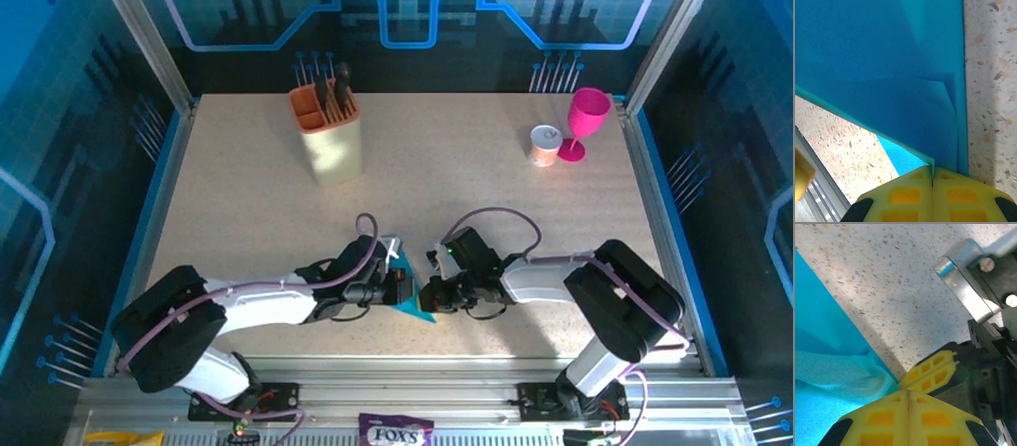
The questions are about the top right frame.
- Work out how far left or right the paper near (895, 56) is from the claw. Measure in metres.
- Something like 0.016 m left.
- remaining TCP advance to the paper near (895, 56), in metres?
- About 0.012 m, forward only.
